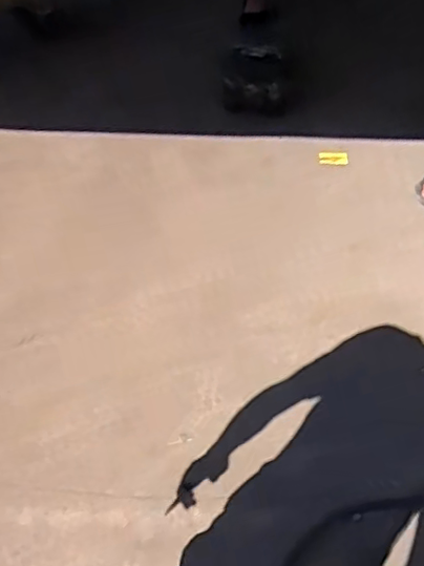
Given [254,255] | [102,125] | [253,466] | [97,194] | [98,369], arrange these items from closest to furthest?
1. [253,466]
2. [98,369]
3. [254,255]
4. [97,194]
5. [102,125]

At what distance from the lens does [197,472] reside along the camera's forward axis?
1323 millimetres

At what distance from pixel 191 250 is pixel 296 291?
302 mm

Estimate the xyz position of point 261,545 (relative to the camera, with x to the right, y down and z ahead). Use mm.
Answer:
(101, 537, 1217)

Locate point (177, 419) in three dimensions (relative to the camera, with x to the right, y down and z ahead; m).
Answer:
(-0.074, 0.309, 1.400)

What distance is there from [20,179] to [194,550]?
3.828 feet

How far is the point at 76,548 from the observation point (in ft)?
4.081

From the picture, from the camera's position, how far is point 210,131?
209.4 cm

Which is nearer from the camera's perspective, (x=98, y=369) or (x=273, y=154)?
(x=98, y=369)

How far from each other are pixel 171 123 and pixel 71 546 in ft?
4.333

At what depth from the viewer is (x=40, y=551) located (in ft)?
4.082

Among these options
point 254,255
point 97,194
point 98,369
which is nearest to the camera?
point 98,369

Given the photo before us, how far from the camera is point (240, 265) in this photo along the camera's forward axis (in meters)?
1.683

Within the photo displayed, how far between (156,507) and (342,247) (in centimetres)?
84.4

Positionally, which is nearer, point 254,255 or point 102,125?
point 254,255

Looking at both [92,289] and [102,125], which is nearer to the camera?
[92,289]

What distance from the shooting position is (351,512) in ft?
4.035

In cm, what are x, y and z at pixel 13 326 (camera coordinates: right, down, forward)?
(-47.2, 11.2, 158.8)

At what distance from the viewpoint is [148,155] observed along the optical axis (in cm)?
192.6

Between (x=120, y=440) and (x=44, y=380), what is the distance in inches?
9.55

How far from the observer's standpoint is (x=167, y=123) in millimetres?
2076

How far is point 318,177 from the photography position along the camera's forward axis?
6.108ft

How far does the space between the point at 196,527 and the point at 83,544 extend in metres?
0.229
